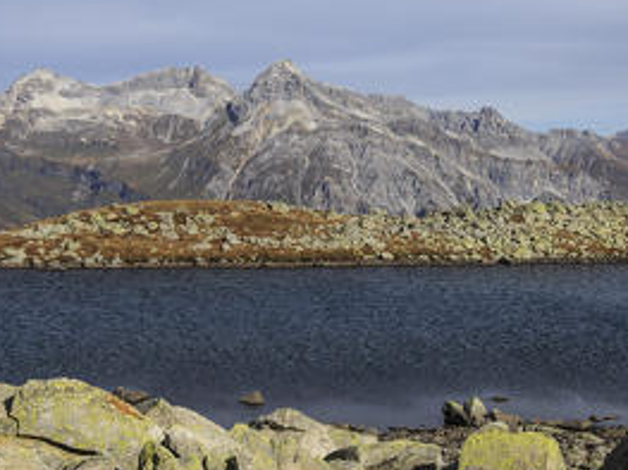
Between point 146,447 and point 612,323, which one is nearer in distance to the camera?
point 146,447

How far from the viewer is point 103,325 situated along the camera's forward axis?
78753mm

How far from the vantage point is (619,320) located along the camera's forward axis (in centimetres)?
7311

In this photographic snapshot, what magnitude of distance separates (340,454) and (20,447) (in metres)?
11.1

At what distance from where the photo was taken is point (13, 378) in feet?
195

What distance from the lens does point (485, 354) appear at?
61.2m

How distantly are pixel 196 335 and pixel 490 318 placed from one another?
27365mm

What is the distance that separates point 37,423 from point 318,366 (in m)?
33.2

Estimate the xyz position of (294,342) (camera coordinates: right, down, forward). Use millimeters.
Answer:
(-1414, 9042, 67474)

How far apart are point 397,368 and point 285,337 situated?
14.5 m

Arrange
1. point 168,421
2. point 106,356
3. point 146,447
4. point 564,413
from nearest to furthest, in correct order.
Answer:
point 146,447
point 168,421
point 564,413
point 106,356

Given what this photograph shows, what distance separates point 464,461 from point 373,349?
3865cm

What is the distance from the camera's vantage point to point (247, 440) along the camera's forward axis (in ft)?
90.6

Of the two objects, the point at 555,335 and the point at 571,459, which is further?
the point at 555,335

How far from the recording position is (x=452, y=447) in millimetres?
38065

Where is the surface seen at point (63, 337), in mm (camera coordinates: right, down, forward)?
(-21566, 9119, 73532)

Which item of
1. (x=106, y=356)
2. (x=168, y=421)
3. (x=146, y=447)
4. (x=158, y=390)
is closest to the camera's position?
(x=146, y=447)

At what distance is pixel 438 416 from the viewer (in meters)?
46.4

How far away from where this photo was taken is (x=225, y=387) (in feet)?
177

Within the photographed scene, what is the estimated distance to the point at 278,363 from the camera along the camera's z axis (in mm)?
60318

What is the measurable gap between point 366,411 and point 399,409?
6.73 ft

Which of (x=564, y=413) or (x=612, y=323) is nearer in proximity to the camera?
(x=564, y=413)

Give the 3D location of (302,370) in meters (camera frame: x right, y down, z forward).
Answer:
(-0.71, 9.83, 57.97)
